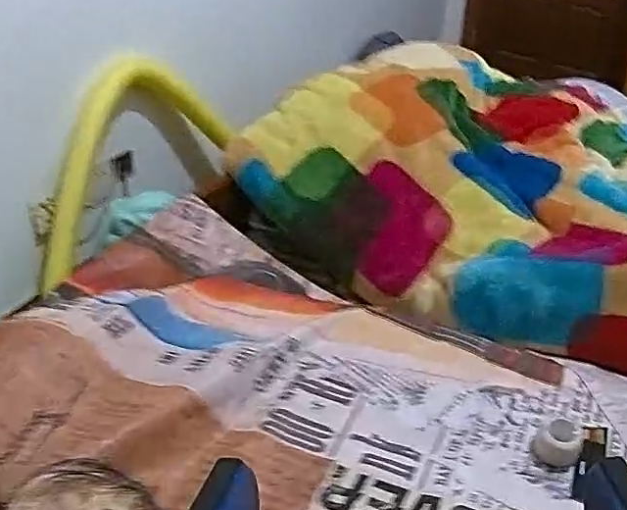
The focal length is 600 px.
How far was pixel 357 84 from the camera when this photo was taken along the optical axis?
2.981 feet

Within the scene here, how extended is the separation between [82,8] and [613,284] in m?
1.172

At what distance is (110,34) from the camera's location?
1268 mm

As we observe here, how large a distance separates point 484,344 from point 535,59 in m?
2.596

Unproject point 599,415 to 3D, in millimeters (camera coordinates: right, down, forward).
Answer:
(248, 139, 472)

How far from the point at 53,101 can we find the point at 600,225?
109.7cm

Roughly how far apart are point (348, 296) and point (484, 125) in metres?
0.394

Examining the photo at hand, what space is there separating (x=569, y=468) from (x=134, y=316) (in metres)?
0.417

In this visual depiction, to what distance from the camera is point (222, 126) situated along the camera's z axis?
63.00 inches

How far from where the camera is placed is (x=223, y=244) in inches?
31.02

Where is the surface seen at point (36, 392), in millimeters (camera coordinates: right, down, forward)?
(-235, 106, 457)

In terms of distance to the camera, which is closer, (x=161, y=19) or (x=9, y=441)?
(x=9, y=441)

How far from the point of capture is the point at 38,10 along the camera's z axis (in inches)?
42.50

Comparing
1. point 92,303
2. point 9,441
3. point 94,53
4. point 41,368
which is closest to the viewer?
point 9,441

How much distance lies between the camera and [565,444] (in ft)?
1.374

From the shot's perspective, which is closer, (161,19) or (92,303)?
(92,303)

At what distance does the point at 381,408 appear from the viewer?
49.7 cm

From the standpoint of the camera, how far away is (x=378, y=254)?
0.757 meters

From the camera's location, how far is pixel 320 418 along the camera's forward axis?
19.20 inches

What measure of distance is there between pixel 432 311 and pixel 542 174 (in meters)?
0.289

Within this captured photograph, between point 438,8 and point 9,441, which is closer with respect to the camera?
point 9,441

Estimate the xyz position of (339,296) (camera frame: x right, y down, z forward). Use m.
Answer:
(0.034, 0.054, 0.786)

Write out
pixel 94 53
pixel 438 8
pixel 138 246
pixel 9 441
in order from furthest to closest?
pixel 438 8 → pixel 94 53 → pixel 138 246 → pixel 9 441
